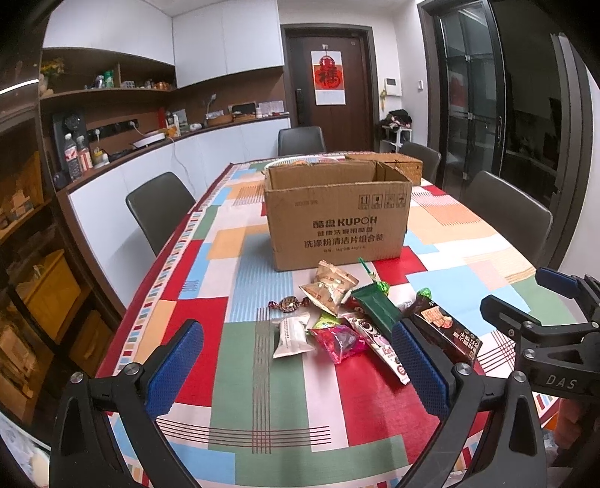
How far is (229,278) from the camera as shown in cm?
40.5

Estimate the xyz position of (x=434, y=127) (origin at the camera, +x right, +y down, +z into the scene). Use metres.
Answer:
(1.234, -1.145, 1.560)

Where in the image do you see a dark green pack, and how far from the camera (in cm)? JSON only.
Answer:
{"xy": [375, 303], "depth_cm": 28.8}

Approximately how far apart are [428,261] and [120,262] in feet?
3.960

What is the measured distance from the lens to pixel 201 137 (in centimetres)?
184.8

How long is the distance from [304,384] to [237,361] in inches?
3.60

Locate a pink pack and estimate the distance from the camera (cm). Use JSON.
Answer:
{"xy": [337, 339], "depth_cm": 24.6}

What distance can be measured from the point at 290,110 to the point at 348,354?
2398 mm

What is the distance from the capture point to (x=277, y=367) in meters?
0.257

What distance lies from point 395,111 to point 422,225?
219.8 cm

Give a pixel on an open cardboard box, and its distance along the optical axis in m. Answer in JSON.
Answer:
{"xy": [337, 221], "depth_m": 0.350}

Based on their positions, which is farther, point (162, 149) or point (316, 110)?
point (316, 110)

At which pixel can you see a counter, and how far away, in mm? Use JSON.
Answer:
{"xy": [150, 149], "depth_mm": 1123}

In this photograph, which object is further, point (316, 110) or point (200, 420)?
point (316, 110)

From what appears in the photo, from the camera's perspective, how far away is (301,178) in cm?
44.9

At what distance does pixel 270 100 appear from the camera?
6.358ft

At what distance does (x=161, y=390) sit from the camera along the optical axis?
6.4 cm

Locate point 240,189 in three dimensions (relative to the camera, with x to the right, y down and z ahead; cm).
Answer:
(-21.1, -24.7, 82.2)

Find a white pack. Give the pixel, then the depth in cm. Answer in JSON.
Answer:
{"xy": [293, 335], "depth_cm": 26.4}

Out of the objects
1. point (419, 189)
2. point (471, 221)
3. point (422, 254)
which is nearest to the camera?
point (422, 254)

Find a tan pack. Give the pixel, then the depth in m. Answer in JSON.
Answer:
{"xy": [330, 286], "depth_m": 0.314}

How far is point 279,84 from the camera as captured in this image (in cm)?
184.4

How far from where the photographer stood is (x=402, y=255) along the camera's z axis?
1.358 feet
